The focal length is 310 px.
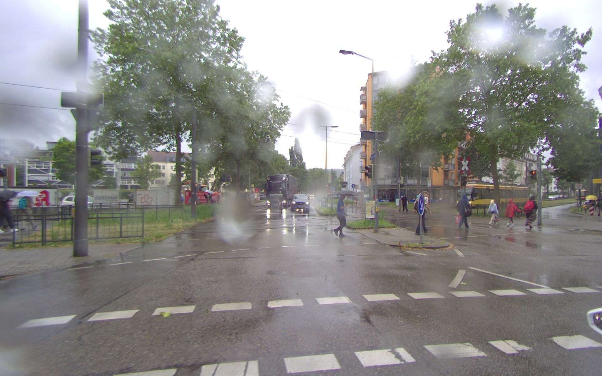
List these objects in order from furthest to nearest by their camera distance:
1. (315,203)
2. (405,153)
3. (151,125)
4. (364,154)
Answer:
1. (364,154)
2. (405,153)
3. (315,203)
4. (151,125)

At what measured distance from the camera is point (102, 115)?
2030cm

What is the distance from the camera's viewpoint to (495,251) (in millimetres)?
7988

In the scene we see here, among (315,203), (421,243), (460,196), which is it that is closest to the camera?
(421,243)

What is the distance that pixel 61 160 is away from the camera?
42.8m

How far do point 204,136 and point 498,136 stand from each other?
22064 mm

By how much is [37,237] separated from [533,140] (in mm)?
29764

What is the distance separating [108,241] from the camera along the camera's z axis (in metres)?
10.5

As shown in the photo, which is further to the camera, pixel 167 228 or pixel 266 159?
pixel 266 159

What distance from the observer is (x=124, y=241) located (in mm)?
10564

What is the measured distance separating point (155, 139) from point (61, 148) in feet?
86.5

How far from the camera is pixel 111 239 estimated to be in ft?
35.0

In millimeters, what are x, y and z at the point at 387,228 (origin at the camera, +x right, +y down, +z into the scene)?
(3914, 1692, 14305)

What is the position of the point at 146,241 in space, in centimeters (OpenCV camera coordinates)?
(-566, 177, 1112)

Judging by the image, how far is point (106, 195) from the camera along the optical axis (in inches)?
1008

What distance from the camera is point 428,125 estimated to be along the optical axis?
75.4ft

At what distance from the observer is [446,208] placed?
3076 cm

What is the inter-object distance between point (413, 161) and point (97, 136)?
3850cm

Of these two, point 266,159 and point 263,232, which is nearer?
point 263,232

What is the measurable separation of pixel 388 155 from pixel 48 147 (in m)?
47.7

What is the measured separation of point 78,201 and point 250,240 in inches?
186

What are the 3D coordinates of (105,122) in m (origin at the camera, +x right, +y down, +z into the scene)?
(-13.85, -4.53, 21.62)

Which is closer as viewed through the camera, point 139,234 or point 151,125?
point 139,234
